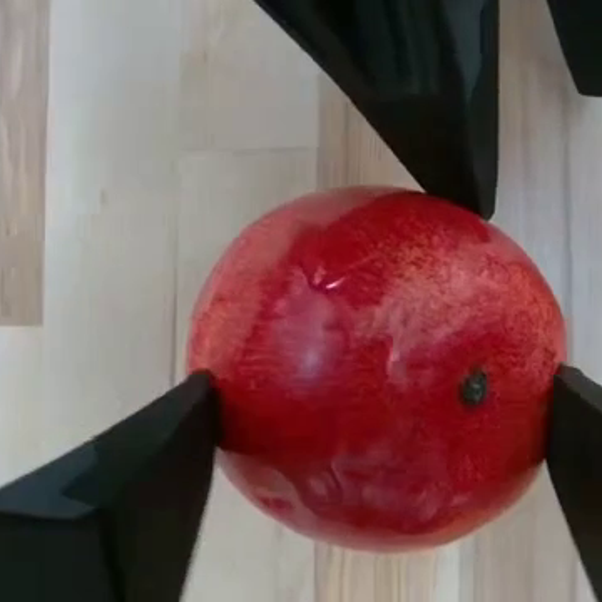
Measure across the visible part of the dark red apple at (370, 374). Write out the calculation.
Real size ≈ 6.6 cm
Edge pixels: (336, 542), (408, 191)
Size in pixels = sqrt((408 - 336)^2 + (542 - 191)^2) = 358 px
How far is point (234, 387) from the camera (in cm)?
9.6
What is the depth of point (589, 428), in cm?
8.0
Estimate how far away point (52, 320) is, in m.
0.169
